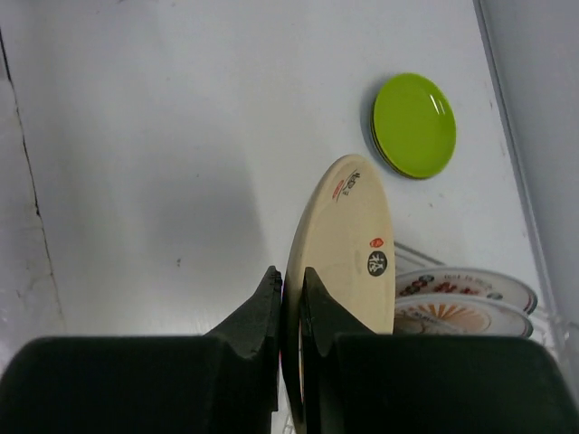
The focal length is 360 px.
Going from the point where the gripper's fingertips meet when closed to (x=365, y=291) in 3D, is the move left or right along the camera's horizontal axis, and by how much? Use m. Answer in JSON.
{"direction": "right", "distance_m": 0.042}

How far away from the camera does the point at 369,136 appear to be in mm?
490

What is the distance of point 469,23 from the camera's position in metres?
0.602

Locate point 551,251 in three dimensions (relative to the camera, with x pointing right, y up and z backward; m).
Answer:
(0.449, -0.056, -0.614)

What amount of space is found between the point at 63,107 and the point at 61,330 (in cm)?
21.4

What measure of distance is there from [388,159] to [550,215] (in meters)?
0.358

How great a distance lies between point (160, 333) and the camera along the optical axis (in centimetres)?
35.8

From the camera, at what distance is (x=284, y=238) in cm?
42.4

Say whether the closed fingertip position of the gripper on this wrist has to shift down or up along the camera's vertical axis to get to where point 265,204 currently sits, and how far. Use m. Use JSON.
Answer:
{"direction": "up", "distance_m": 0.040}

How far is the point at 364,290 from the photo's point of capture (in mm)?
197

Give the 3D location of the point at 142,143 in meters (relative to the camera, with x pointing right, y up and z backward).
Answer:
(-0.158, 0.080, -0.370)

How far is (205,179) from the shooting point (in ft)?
1.289

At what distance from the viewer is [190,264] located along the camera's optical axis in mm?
377

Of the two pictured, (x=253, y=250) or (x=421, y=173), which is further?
(x=421, y=173)

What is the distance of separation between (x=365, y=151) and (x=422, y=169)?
0.088 meters

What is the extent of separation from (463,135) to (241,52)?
0.369 m

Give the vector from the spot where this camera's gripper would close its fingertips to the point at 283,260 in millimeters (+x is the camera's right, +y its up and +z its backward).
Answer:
(-10, -25, -272)

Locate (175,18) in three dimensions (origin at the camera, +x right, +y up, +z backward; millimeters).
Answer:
(-133, 227, -399)

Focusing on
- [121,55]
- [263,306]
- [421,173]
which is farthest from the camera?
[421,173]

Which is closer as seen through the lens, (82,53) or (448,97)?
(82,53)

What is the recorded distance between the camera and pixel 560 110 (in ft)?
1.894

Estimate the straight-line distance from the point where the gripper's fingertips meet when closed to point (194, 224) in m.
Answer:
0.258

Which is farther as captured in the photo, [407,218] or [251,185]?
[407,218]

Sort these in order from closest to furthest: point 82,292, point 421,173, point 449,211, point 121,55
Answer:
point 82,292, point 121,55, point 421,173, point 449,211

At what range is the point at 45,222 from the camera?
329 mm

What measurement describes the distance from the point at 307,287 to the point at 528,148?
0.664m

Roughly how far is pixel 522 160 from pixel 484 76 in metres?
0.161
